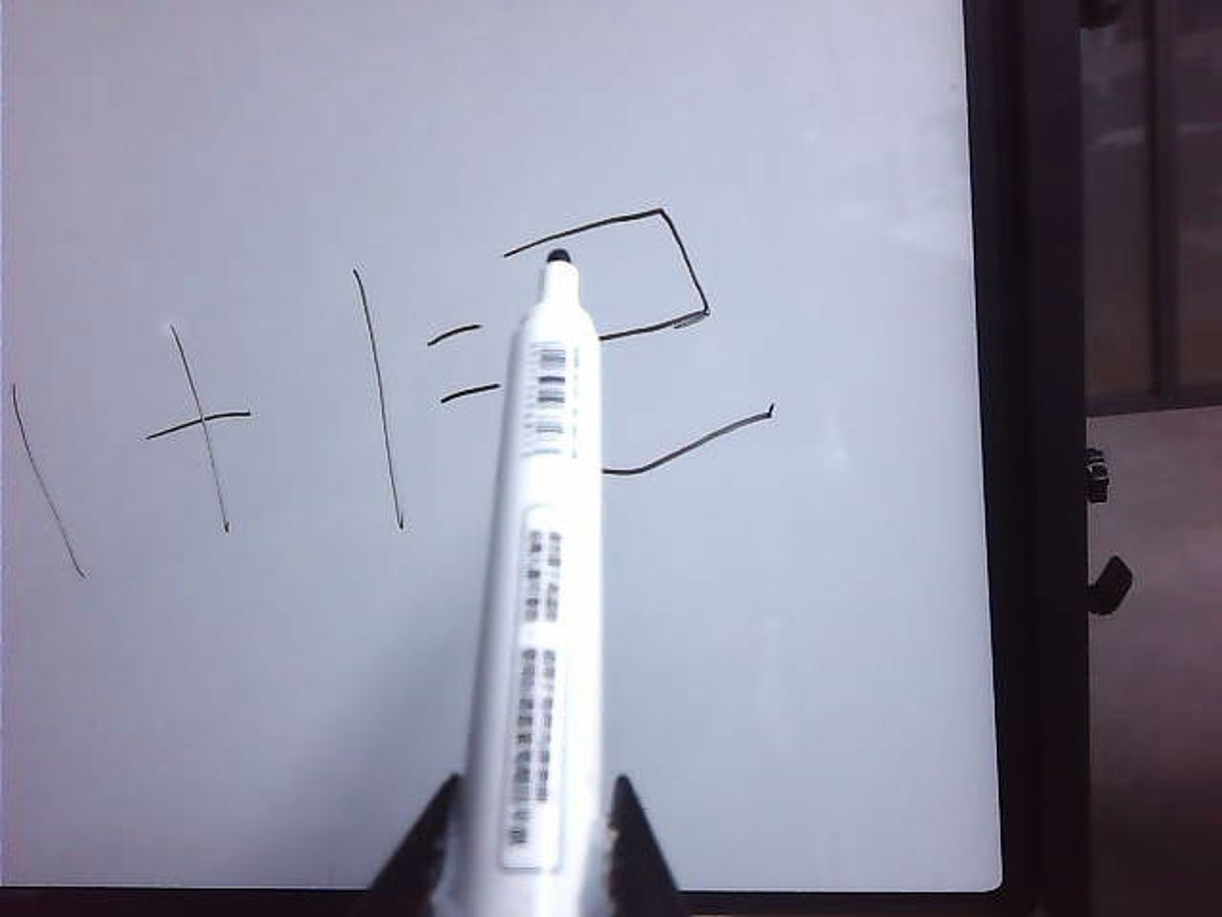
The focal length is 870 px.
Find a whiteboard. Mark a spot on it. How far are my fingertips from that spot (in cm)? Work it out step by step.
Where the fingertips would meet: pixel (540, 794), depth ≈ 9.6 cm
Whiteboard: pixel (823, 669), depth ≈ 42.8 cm
Forward = object depth − fingertip depth = 42.8 − 9.6 = 33.2 cm
Right of the fingertips ≈ 10.8 cm
Down from the fingertips ≈ 6.8 cm
Straight-line distance = √(forward² + right² + down²) = √(33.2² + 10.8² + 6.8²) = 35.6 cm
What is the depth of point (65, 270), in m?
0.425
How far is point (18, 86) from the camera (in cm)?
40.2
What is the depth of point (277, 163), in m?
0.392
